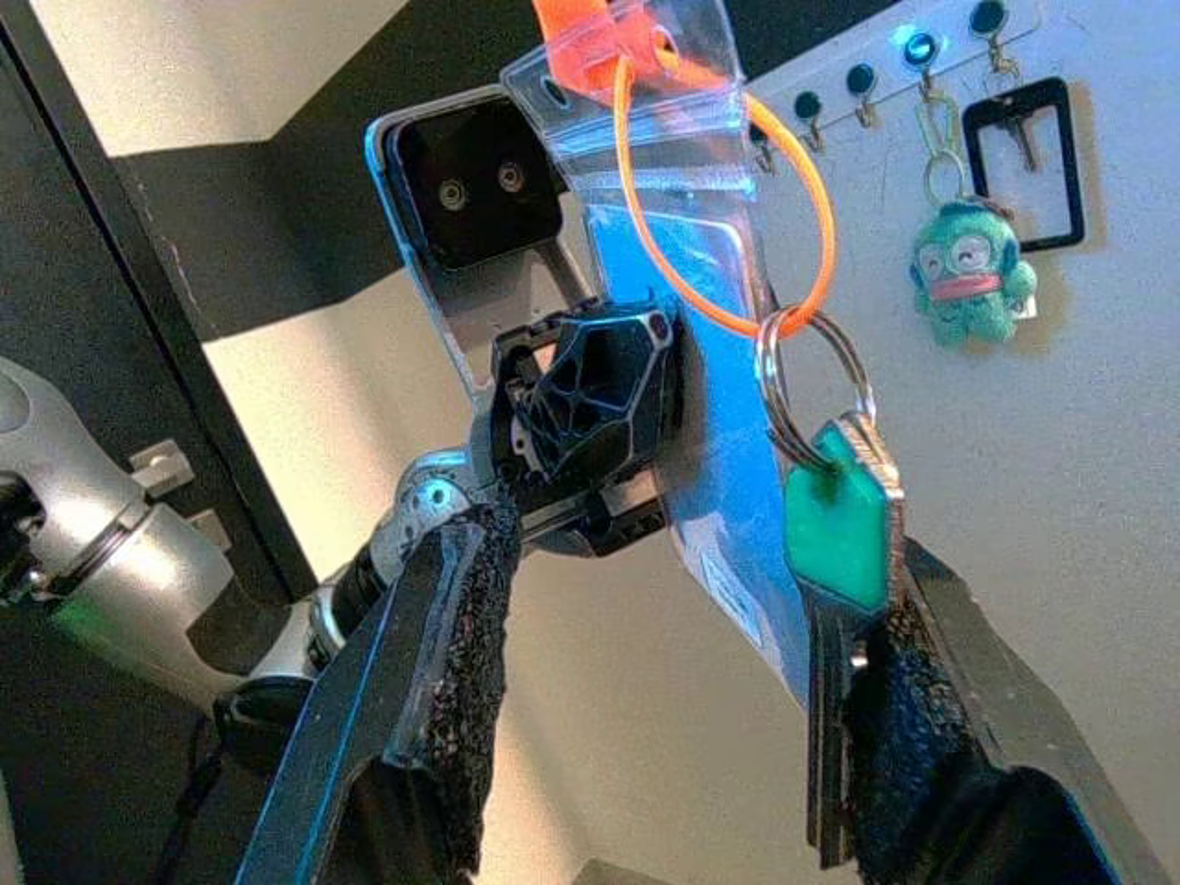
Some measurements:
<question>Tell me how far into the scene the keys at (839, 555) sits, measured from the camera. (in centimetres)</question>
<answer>Around 7.9 cm.</answer>
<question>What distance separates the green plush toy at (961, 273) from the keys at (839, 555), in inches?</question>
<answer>It comes to 18.5 in.</answer>
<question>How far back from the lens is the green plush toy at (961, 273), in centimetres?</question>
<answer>The depth is 48.1 cm.</answer>
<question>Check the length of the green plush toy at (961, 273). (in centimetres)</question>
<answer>Roughly 9.5 cm.</answer>
